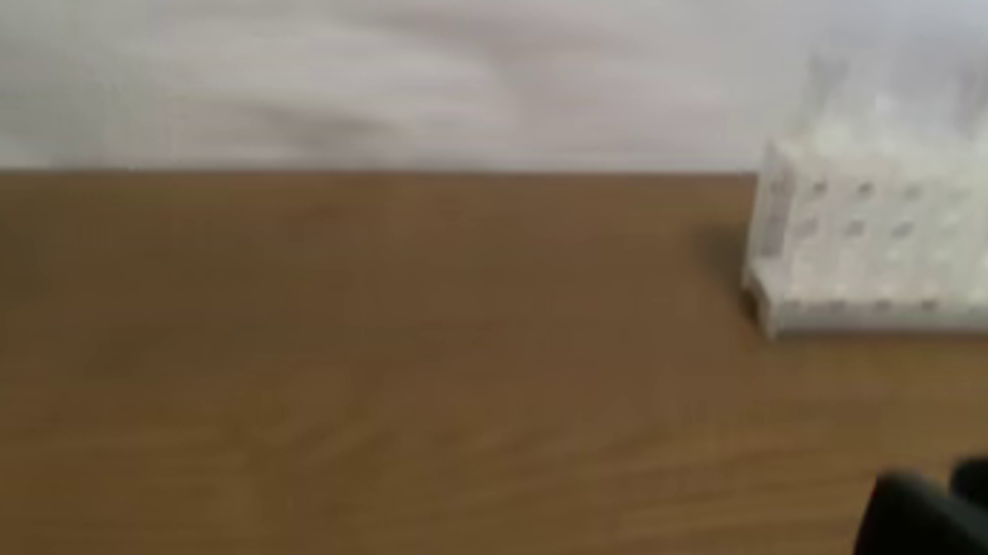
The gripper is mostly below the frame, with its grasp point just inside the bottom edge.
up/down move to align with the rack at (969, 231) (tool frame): down 5 in
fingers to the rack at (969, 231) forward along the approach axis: 12 in
